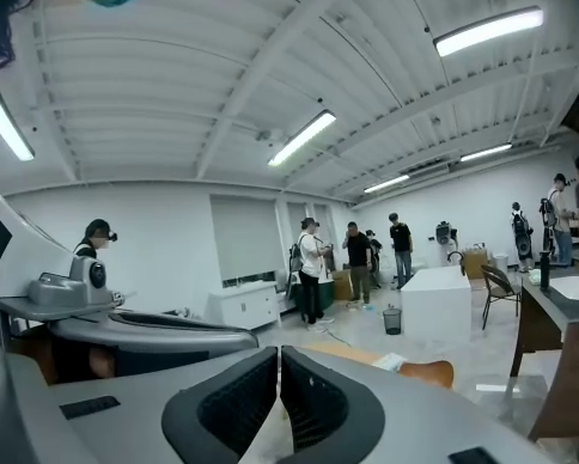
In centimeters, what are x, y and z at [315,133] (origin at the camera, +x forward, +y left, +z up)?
(205.2, -30.7, 116.8)

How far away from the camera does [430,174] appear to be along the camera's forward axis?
3745mm

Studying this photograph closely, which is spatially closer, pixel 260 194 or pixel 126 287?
pixel 126 287

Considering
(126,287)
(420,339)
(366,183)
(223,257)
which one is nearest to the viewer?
(420,339)

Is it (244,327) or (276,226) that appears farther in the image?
(276,226)

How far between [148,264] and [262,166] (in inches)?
97.93

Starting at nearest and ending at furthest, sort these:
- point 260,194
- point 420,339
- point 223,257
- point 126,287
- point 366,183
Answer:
point 420,339, point 126,287, point 223,257, point 260,194, point 366,183

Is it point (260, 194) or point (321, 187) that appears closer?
point (260, 194)

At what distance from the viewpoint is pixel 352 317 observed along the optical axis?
2.628 meters

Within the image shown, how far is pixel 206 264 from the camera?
2732 millimetres

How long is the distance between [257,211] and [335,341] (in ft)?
9.153

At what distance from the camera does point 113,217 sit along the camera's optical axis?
1.959 m

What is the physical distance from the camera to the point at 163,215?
96.39 inches

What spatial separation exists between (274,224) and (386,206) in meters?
3.340

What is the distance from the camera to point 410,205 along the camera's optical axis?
4454 millimetres

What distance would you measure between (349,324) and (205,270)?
241.3 cm

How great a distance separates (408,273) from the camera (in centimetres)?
330.7

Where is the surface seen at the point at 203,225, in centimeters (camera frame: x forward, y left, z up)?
(285.0, 142.1, 13.7)

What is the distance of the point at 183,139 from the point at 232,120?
2.695 ft

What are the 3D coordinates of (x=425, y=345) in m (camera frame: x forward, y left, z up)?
(1.382, -1.414, -1.089)

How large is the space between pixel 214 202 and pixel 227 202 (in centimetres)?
26.0

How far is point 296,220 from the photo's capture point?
4.357 m

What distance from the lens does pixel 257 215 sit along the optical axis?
3.690m
